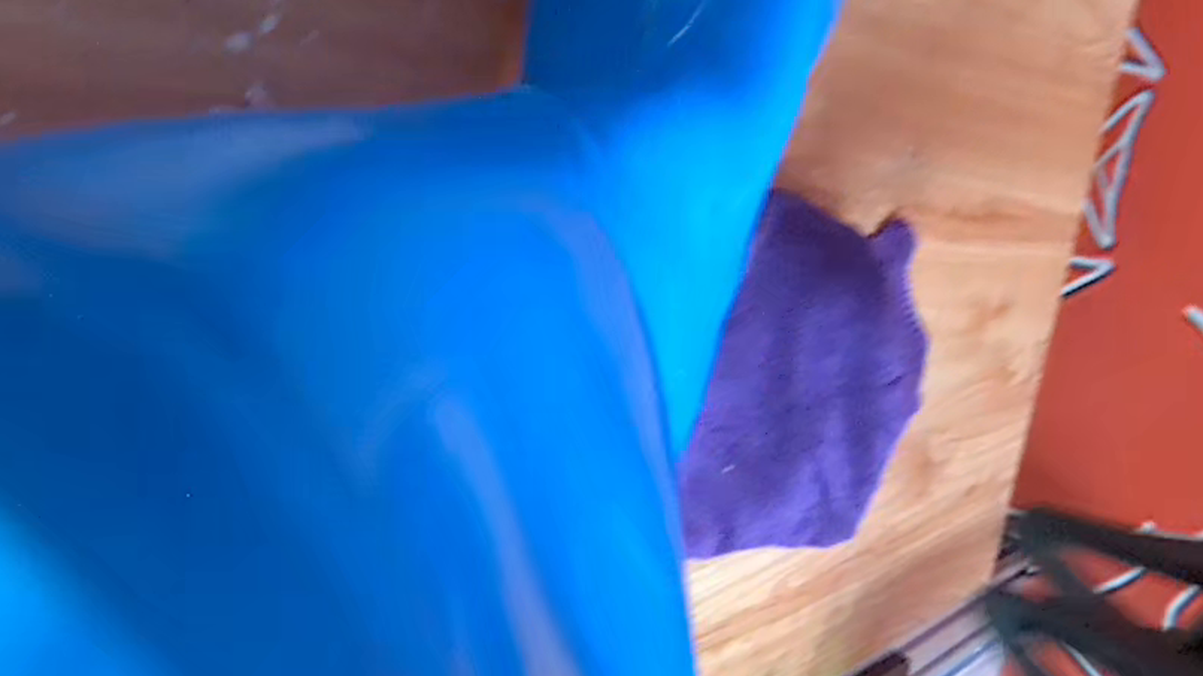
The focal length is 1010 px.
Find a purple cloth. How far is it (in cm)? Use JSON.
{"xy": [817, 369], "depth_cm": 31.7}
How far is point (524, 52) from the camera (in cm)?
21.2
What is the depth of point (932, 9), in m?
0.33
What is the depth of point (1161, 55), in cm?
63.5
